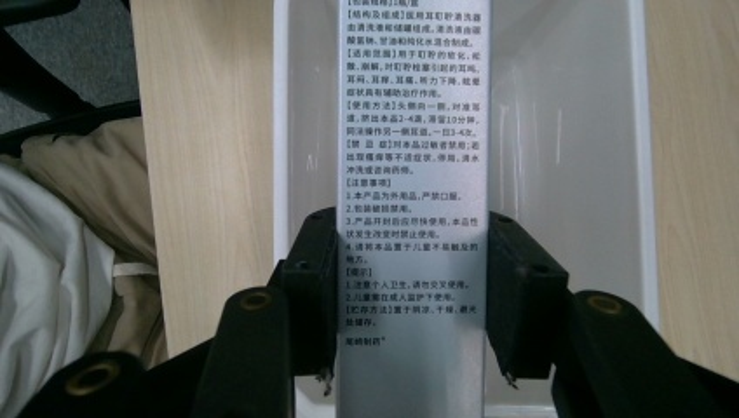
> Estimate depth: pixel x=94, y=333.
about 36.7 cm
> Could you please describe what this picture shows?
Two black gripper fingers hold a silvery box printed with Chinese text over a white plastic container on a light wood-grain surface, with pale and tan fabric at the left.
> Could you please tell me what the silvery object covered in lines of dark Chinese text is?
It is a product box with printed information about an earwax-cleaning product.
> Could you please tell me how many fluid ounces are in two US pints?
Two US pints equal 32 US fluid ounces.
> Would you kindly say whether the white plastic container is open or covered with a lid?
The white container is open at the top.
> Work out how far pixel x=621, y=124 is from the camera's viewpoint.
about 18.2 cm
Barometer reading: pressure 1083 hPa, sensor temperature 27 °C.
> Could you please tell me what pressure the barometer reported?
1083 hPa
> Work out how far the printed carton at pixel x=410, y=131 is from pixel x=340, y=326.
about 5.0 cm
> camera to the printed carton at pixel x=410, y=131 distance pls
about 9.3 cm
